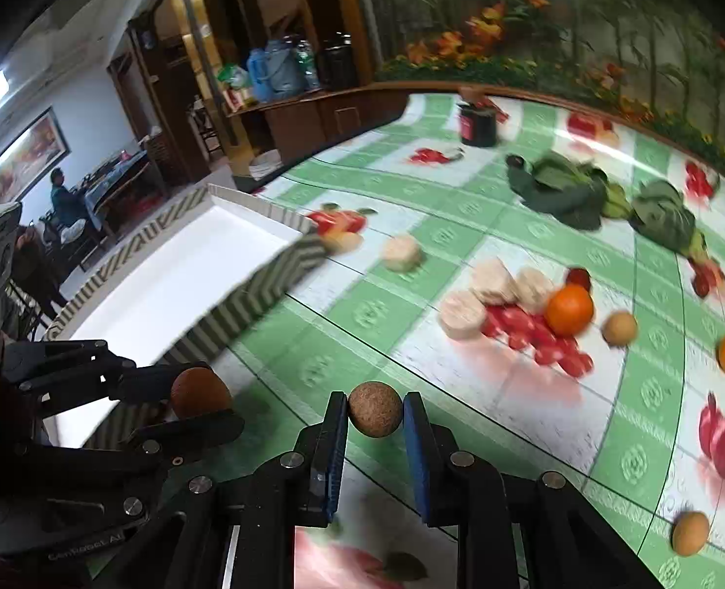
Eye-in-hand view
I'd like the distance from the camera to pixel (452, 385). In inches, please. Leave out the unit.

6.1

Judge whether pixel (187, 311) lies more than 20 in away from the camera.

no

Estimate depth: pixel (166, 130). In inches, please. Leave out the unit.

103.2

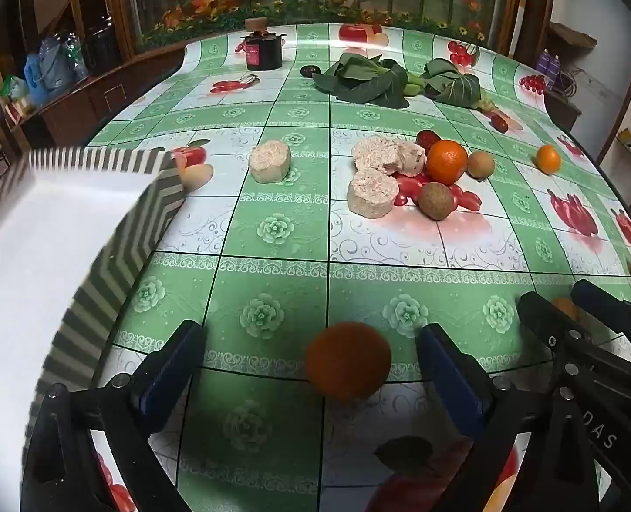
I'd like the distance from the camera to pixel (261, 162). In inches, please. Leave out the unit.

6.5

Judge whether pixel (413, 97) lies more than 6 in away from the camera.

yes

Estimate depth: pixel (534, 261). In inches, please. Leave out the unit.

5.6

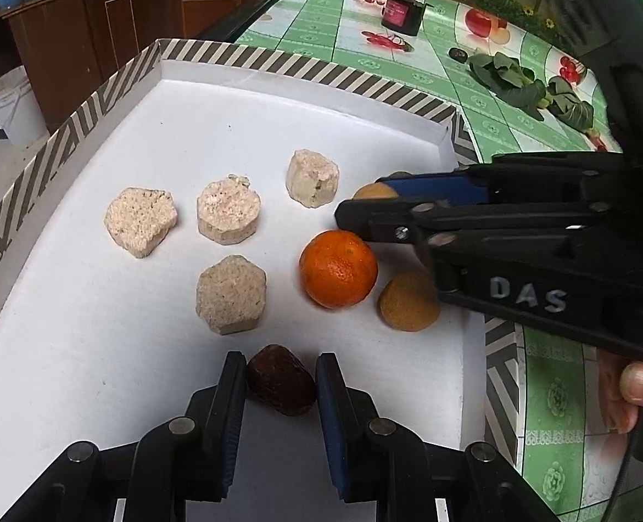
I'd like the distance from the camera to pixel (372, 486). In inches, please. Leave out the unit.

2.6

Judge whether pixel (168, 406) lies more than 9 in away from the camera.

no

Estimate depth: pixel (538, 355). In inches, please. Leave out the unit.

6.3

